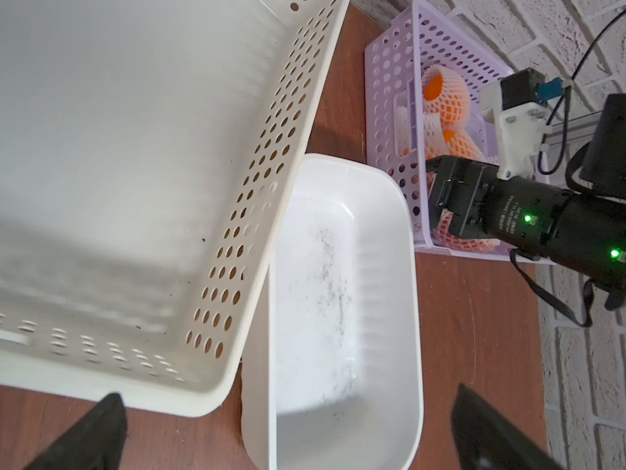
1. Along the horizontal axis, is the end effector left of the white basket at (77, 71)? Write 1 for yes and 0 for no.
0
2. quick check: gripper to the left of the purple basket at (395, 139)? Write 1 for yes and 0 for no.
1
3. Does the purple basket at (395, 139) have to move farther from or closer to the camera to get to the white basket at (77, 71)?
Closer.
